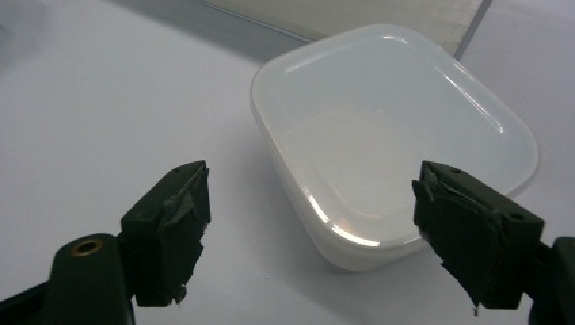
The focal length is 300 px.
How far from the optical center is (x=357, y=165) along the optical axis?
0.583 feet

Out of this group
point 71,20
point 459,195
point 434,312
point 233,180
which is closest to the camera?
point 459,195

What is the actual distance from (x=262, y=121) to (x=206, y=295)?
105mm

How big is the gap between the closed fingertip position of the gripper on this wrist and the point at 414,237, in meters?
0.046

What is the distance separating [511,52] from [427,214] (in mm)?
250

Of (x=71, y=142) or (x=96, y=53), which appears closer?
(x=71, y=142)

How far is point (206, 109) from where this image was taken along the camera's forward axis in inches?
9.53

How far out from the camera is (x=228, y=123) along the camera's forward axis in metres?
0.233

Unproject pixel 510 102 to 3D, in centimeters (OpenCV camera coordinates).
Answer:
(17.2, -4.6, 22.5)

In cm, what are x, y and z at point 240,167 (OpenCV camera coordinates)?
(-3.3, 0.4, 21.2)

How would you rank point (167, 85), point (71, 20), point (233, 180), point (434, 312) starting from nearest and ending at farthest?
point (434, 312) → point (233, 180) → point (167, 85) → point (71, 20)

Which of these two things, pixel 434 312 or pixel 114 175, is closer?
pixel 434 312

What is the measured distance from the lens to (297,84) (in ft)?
0.530

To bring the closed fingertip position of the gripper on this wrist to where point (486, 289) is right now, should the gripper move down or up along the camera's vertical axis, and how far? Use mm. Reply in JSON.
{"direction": "down", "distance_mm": 23}

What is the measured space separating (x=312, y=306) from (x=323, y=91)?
12.1cm

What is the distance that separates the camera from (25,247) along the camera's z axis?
0.190 metres

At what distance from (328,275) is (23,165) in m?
0.240

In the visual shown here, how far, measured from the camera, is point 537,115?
0.218 meters

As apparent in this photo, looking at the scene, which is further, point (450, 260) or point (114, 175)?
point (114, 175)

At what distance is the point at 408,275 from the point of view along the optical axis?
0.551 ft

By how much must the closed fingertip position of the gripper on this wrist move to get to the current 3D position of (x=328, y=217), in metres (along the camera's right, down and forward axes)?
(0.008, 0.016, 0.009)

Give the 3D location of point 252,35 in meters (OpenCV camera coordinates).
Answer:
(-0.033, -0.123, 0.286)

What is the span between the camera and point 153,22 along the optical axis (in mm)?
309

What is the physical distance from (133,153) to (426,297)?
219 mm

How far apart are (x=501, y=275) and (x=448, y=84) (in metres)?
0.119

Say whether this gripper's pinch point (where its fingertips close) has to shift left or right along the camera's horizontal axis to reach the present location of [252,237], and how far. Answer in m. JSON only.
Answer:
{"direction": "left", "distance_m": 0.030}

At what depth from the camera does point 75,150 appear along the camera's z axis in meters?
0.228
